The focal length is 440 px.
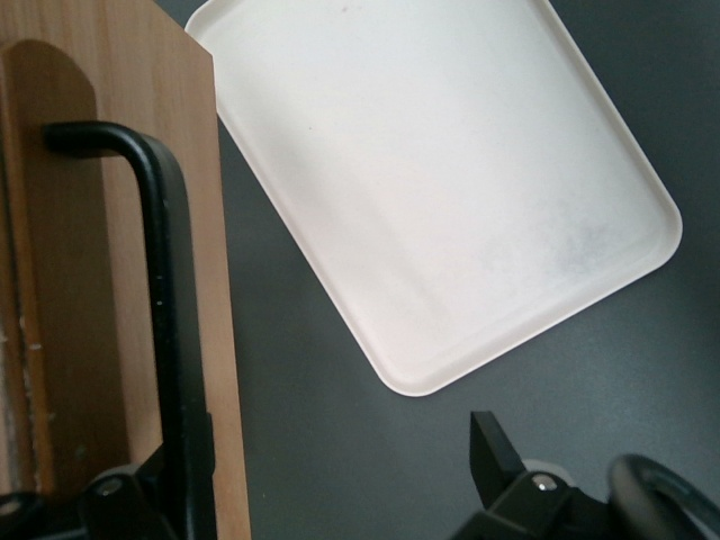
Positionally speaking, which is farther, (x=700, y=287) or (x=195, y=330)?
(x=700, y=287)

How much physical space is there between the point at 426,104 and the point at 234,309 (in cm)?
24.4

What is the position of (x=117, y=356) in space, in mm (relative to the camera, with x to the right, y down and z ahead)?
(-77, 27, 134)

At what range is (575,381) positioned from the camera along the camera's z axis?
356mm

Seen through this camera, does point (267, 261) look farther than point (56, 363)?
Yes

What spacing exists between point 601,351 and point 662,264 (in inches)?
3.23

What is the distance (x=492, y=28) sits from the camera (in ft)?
1.119

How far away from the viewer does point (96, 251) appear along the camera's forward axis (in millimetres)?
129

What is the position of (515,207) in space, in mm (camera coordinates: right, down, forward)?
(121, -51, 350)

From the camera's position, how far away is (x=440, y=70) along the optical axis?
1.146ft

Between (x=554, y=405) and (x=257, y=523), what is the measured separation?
0.965 ft

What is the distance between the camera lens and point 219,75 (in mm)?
373

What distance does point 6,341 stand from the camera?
103 millimetres

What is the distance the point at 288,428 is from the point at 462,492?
0.165m

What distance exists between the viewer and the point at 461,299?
1.189 feet

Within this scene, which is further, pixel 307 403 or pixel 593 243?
pixel 307 403

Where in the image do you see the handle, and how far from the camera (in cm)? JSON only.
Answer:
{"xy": [170, 281], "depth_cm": 11.1}

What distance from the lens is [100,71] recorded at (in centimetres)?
13.7
